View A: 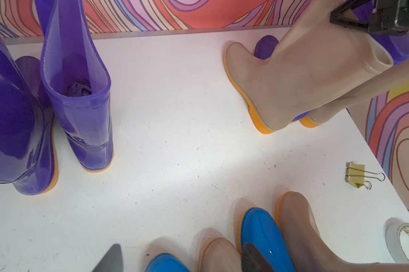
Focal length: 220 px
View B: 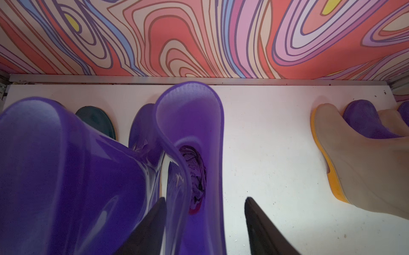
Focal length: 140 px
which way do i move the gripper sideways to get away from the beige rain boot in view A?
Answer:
Left
